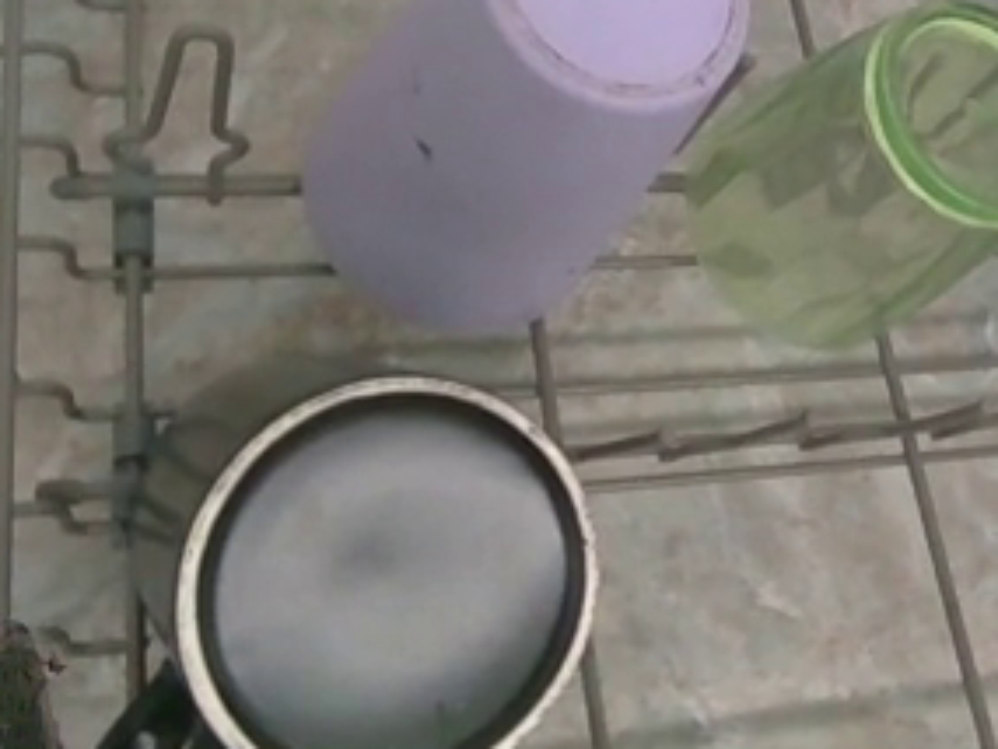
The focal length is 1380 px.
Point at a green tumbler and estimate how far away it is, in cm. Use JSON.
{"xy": [891, 173], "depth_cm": 34.2}
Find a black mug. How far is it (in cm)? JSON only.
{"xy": [348, 600], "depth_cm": 25.3}
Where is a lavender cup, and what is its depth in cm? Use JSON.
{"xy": [523, 92], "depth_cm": 27.7}
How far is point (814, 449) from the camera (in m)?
0.443
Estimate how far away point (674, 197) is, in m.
0.470
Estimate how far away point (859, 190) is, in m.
0.352
